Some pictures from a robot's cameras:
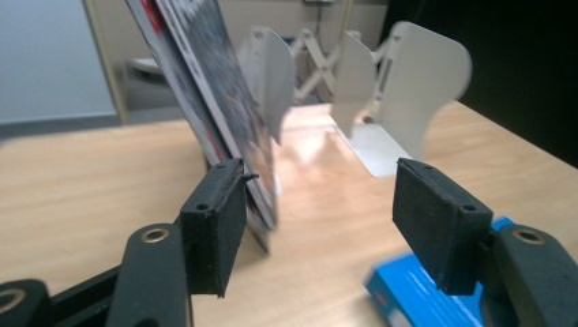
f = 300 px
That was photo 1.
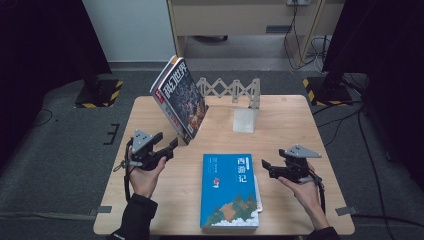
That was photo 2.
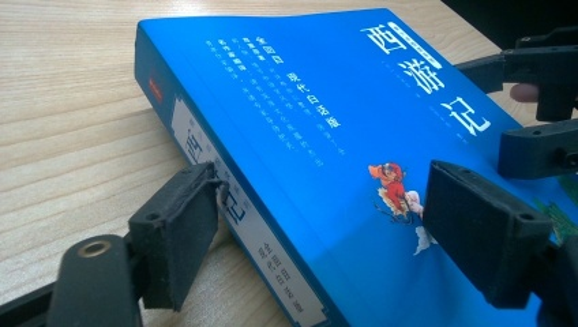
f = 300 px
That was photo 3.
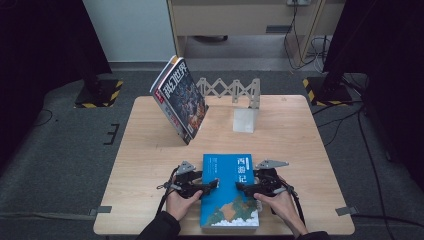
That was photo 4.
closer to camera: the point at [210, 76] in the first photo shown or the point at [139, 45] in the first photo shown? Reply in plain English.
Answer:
That would be the point at [210, 76] in the first photo shown.
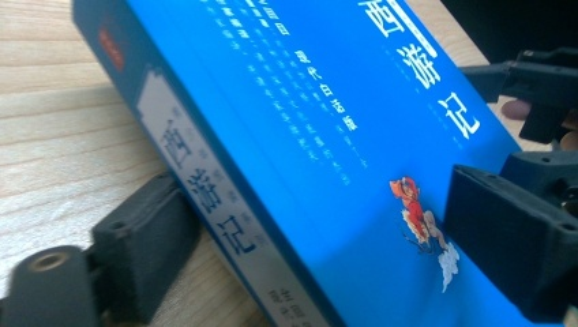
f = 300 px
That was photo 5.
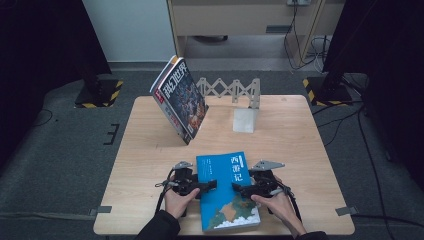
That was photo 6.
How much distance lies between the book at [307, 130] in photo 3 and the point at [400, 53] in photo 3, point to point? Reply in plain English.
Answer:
About 102 millimetres apart.
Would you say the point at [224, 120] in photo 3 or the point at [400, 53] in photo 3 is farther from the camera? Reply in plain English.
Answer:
The point at [400, 53] in photo 3.
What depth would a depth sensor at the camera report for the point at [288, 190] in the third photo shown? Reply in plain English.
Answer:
It's about 91 millimetres away.
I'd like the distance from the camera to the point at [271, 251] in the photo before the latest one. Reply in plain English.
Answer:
Estimated at 73 millimetres.
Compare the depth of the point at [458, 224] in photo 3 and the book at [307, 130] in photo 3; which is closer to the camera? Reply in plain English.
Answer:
That's the point at [458, 224] in photo 3.
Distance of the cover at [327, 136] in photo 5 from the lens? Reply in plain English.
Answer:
Depth: 82 millimetres.
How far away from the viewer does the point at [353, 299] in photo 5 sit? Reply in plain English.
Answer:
That's 64 millimetres.
